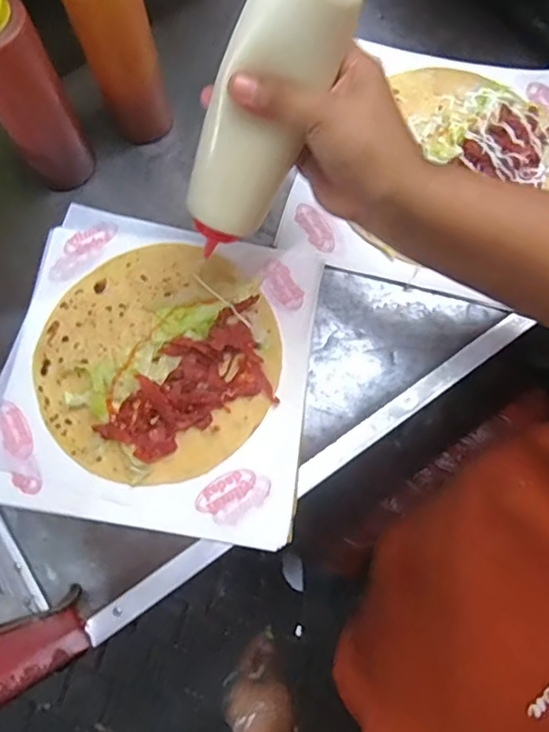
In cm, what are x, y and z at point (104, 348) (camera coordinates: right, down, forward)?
(-15.1, -1.6, 48.7)

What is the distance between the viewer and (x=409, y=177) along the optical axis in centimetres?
35.0

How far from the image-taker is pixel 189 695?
4.606 ft

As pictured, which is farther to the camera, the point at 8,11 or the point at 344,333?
the point at 344,333

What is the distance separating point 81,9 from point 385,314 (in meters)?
0.345

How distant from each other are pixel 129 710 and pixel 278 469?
1249 millimetres

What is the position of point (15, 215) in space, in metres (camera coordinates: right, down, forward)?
(-0.262, -0.152, 0.548)

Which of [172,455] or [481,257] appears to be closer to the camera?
[481,257]

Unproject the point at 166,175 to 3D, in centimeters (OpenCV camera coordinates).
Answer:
(-10.7, -18.9, 54.3)

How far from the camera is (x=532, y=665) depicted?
25.2 centimetres

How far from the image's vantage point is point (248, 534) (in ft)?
1.464

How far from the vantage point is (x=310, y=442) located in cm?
47.7

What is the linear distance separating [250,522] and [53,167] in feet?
1.208

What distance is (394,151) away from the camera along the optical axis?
34.8 cm

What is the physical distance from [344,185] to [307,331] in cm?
16.4

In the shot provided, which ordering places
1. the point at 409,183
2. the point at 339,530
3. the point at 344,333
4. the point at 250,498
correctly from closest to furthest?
the point at 409,183 → the point at 250,498 → the point at 344,333 → the point at 339,530

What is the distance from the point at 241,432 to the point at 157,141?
0.311 m

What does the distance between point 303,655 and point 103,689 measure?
0.498m

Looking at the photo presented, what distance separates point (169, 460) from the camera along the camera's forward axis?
464mm

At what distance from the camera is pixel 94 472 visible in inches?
18.28

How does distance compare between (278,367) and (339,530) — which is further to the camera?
(339,530)

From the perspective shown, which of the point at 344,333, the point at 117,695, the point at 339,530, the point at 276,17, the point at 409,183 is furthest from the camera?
the point at 117,695

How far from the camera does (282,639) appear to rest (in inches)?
55.03
